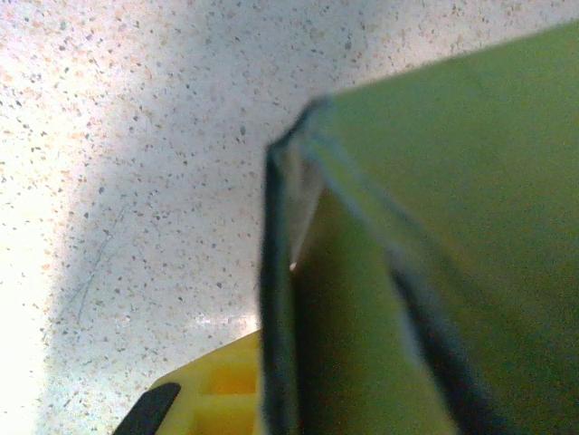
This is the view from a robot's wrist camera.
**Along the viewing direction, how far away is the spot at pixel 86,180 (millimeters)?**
214 millimeters.

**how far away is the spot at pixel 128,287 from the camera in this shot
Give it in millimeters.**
233 millimeters.

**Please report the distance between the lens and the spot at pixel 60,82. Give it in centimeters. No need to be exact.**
20 centimeters.

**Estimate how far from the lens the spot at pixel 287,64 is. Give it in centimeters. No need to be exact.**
22 centimeters.

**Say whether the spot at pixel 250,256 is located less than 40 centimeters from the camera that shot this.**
Yes.

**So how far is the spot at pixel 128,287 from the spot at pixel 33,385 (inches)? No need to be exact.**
4 inches.

